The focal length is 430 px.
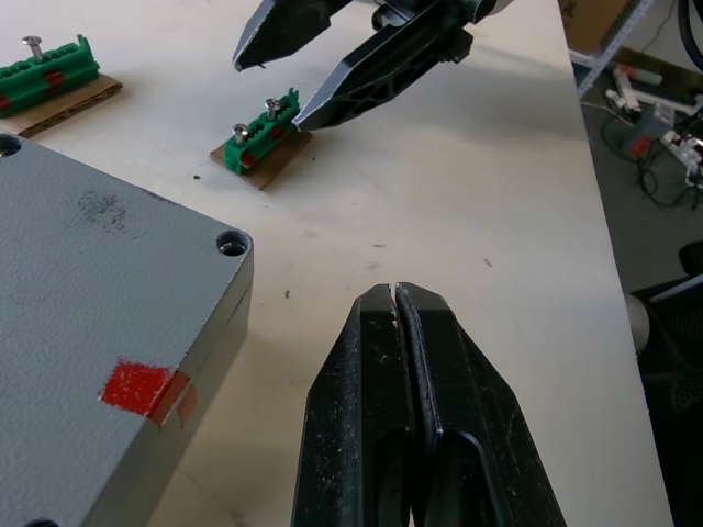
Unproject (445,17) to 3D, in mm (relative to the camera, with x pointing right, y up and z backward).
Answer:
(38, 100, -174)

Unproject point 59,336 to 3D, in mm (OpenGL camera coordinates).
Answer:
(-57, -14, -84)

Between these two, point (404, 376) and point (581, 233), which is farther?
point (581, 233)

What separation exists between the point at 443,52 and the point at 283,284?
122 mm

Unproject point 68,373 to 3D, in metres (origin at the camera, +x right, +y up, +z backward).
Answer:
(-0.053, -0.021, -0.080)

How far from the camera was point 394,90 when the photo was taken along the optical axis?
18.4 cm

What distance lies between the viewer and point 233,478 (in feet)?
0.41

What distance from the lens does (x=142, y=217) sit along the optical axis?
0.340 feet

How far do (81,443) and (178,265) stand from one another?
4.0 cm

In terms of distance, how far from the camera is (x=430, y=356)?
0.222 ft

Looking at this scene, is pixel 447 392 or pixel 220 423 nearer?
pixel 447 392

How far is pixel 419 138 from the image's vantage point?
22.8 centimetres

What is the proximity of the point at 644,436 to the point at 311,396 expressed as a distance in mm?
160

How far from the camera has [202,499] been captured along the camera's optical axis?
12.0cm

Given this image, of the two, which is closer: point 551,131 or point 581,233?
point 581,233

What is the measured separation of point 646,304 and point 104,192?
1.242 ft

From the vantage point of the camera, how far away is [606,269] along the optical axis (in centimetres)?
20.8

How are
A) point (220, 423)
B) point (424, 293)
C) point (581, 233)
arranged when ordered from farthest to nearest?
point (581, 233)
point (220, 423)
point (424, 293)

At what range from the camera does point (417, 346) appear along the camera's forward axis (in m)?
0.07

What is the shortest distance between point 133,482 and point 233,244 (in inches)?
2.18

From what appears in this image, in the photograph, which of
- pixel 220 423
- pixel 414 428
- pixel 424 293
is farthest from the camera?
pixel 220 423

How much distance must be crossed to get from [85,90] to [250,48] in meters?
0.08

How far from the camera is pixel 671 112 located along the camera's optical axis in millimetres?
1397
